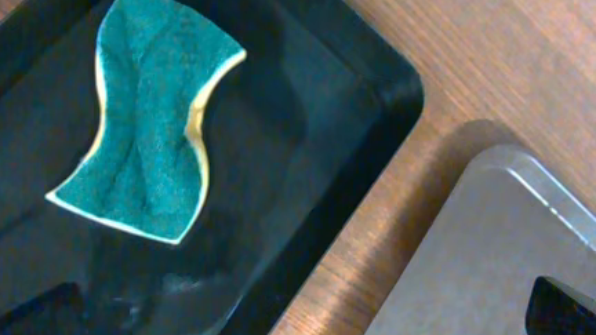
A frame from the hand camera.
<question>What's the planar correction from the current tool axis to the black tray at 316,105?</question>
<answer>0.2 inches to the right, then 1.1 inches down.</answer>
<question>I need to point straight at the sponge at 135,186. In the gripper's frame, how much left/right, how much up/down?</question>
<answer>3.3 inches to the left, then 1.6 inches down.</answer>
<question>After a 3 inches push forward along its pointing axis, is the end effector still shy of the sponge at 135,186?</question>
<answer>Yes.</answer>
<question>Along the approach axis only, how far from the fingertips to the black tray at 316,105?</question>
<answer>About 7.7 inches.</answer>
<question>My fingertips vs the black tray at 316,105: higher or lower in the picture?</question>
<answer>Lower.</answer>
